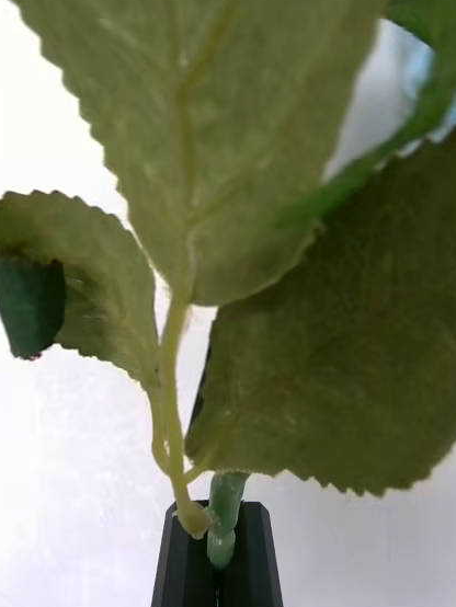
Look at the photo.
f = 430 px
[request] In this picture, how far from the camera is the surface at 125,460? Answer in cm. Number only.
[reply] 19.7
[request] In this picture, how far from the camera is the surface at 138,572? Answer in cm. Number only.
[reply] 20.8
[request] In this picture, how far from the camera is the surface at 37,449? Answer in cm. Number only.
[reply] 19.4
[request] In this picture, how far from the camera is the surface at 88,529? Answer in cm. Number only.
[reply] 20.3
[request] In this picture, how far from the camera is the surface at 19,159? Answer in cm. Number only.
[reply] 17.2
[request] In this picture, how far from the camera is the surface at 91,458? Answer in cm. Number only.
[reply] 19.6
